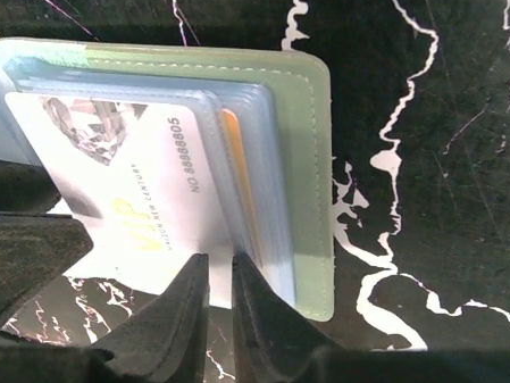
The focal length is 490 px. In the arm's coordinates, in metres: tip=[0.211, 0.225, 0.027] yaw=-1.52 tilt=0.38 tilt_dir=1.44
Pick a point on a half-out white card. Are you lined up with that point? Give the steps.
Half-out white card: at (128, 183)
Going straight down, the gripper lands at: (200, 253)
Error right in the image ≈ -0.019 m
Error up in the image ≈ 0.025 m
Image right, in the arm's axes = (cos(yaw), sin(yaw)) = (cos(-1.52), sin(-1.52)) = (0.051, -0.999)
Image up, in the arm's axes = (-sin(yaw), cos(yaw)) = (0.999, 0.051)
Move = error right · image right + error up · image up = -0.019 · (0.051, -0.999) + 0.025 · (0.999, 0.051) = (0.024, 0.020) m
New position = tip + move = (0.211, 0.225) + (0.024, 0.020) = (0.235, 0.245) m
Distance to move = √(0.024² + 0.020²) = 0.031 m
Lined up (within 0.02 m)? 0.031 ≥ 0.02, so no
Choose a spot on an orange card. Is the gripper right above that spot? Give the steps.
Orange card: at (240, 167)
Going straight down, the gripper lands at: (200, 253)
Error right in the image ≈ 0.012 m
Error up in the image ≈ 0.039 m
Image right, in the arm's axes = (cos(yaw), sin(yaw)) = (cos(-1.52), sin(-1.52)) = (0.051, -0.999)
Image up, in the arm's axes = (-sin(yaw), cos(yaw)) = (0.999, 0.051)
Move = error right · image right + error up · image up = 0.012 · (0.051, -0.999) + 0.039 · (0.999, 0.051) = (0.040, -0.010) m
New position = tip + move = (0.211, 0.225) + (0.040, -0.010) = (0.251, 0.215) m
Distance to move = √(0.040² + (-0.010)²) = 0.041 m
Lined up (within 0.02 m)? 0.041 ≥ 0.02, so no
